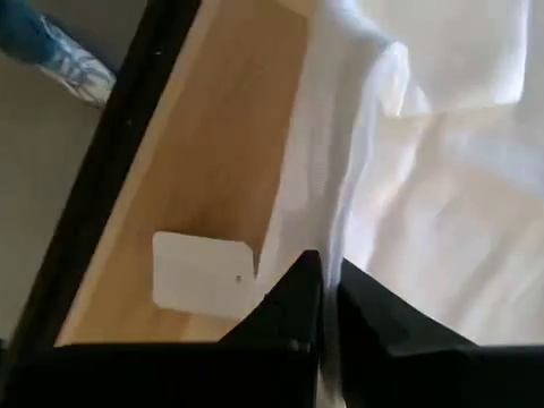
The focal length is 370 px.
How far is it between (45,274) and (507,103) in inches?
8.51

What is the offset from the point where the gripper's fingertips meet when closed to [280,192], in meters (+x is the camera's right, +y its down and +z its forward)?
(-0.012, -0.024, 0.050)

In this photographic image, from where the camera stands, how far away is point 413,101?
0.484ft

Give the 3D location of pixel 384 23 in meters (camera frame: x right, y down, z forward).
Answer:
(0.046, -0.074, 0.148)

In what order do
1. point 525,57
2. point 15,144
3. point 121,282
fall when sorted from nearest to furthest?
point 525,57 < point 121,282 < point 15,144

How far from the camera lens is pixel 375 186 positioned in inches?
5.92

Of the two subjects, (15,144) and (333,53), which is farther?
(15,144)

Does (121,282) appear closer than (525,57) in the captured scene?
No

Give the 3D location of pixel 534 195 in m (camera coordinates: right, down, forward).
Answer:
(0.112, -0.004, 0.151)

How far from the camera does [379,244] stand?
154 mm

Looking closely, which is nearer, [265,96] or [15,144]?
[265,96]

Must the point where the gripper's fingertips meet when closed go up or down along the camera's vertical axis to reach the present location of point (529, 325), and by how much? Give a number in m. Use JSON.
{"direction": "down", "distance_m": 0.036}

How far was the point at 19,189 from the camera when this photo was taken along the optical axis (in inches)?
31.96

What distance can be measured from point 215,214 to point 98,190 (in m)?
0.054

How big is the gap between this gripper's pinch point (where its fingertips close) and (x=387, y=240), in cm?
5.7

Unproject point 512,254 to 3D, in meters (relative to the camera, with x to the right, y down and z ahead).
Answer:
(0.105, 0.022, 0.154)

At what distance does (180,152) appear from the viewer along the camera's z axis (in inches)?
6.41

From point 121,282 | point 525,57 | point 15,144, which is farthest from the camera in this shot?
point 15,144

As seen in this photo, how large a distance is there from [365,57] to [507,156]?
0.073 m

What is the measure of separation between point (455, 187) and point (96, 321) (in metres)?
0.174

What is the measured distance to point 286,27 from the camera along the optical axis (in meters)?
0.152

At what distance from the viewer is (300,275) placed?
8.4 centimetres

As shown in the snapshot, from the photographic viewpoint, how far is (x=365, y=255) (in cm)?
15.5

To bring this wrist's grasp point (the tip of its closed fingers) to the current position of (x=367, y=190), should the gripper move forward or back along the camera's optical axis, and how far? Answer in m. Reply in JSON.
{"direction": "forward", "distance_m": 0.042}

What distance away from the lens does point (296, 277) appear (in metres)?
0.084

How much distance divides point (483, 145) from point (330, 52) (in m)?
0.074

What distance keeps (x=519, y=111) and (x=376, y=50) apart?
0.217 feet
